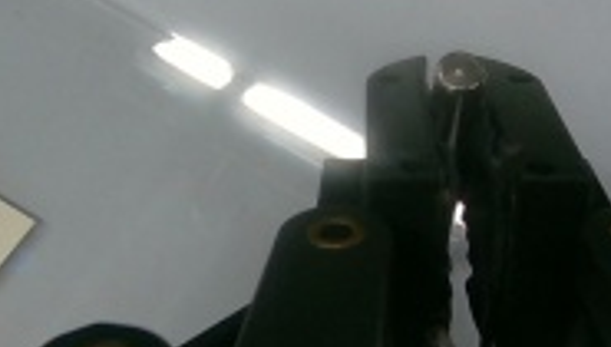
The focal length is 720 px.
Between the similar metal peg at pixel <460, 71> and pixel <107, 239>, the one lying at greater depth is pixel <107, 239>.
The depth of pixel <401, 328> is 0.083 m.
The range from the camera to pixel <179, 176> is 0.162 m.
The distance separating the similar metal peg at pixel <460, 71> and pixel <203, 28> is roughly 0.097 m.
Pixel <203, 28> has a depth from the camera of 0.179 m.
